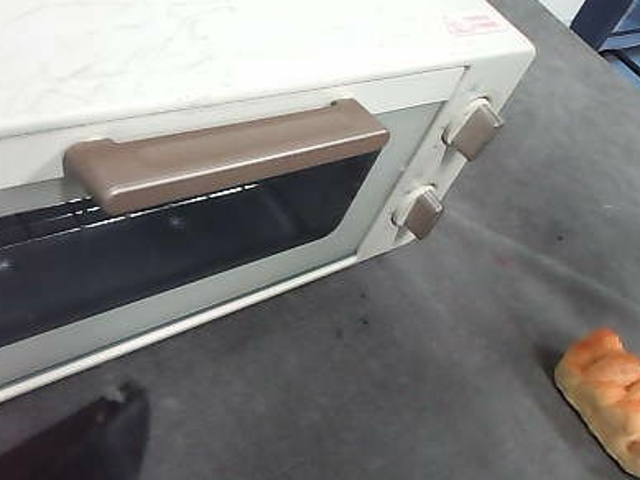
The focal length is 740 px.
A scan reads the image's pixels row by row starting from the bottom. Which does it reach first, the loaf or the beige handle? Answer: the loaf
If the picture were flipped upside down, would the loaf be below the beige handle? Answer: no
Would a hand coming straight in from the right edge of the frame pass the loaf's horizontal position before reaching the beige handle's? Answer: yes
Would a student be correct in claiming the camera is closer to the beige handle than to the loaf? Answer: yes
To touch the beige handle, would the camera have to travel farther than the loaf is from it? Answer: no
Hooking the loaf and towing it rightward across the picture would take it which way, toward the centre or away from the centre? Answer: away from the centre
